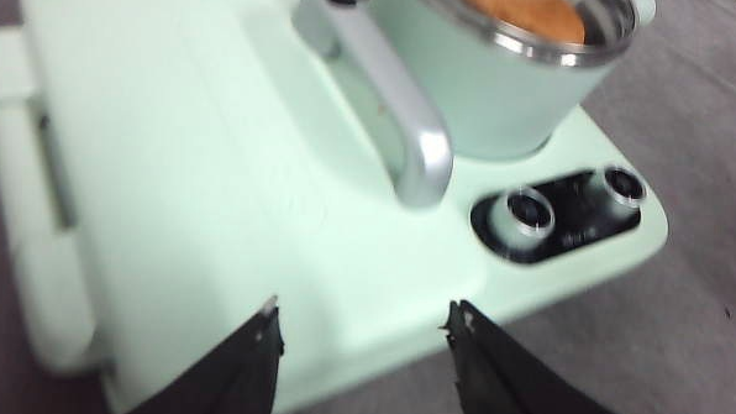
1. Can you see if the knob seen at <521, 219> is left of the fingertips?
no
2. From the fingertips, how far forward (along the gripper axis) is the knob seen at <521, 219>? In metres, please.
0.176 m
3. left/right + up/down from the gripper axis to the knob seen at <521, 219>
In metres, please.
right by 0.083 m / down by 0.053 m
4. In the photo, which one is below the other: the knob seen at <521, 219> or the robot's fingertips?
the robot's fingertips
